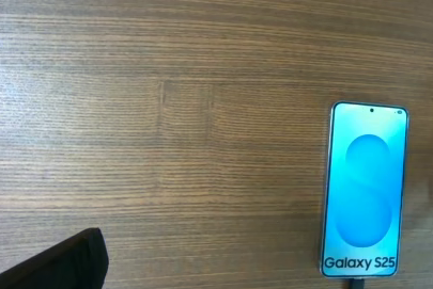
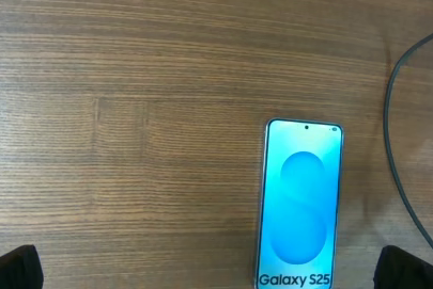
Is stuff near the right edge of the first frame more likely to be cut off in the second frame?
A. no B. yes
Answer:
A. no
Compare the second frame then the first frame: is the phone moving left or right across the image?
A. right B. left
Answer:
A. right
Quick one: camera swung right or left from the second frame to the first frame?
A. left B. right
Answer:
A. left
